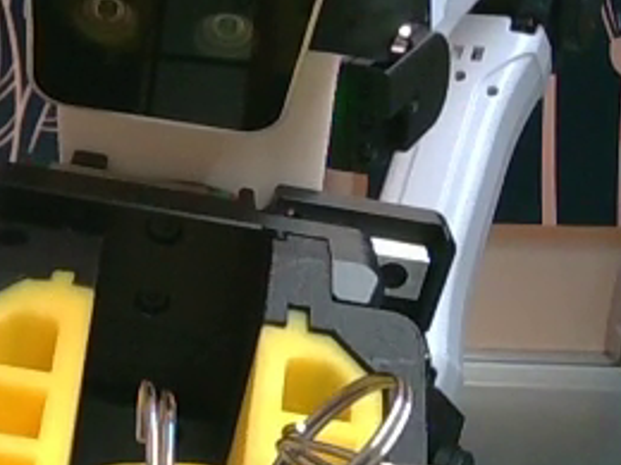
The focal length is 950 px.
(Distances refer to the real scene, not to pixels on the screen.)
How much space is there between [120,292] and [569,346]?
706 millimetres

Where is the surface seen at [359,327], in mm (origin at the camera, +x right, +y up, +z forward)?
(7, -15, 157)

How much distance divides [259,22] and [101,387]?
3.16 inches

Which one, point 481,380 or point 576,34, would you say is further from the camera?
point 481,380

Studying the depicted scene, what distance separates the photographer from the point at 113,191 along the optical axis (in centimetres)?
16.7

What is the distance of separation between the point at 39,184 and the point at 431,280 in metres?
0.077

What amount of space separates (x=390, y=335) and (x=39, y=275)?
0.189 ft

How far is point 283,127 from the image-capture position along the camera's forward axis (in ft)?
0.570

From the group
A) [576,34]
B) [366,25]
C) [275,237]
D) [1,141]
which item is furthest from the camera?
[1,141]

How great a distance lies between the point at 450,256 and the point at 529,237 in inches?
24.55

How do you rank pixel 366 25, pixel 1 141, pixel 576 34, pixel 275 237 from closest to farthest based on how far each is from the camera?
1. pixel 366 25
2. pixel 275 237
3. pixel 576 34
4. pixel 1 141

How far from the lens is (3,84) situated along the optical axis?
72.9 cm

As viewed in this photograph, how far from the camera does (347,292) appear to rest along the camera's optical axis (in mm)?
163

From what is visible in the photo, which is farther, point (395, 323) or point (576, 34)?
point (576, 34)

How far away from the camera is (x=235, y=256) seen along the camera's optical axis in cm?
16.9

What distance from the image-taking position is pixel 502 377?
2.576ft

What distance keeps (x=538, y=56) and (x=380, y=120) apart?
0.235 m

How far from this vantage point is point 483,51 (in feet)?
1.627

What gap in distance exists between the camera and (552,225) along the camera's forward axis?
795mm

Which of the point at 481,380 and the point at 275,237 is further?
the point at 481,380

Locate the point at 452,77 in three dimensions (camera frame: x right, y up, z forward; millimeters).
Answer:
(70, 79, 494)

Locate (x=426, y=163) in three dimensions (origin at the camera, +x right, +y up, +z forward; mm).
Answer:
(54, 34, 476)

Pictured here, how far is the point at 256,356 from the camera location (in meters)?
0.150
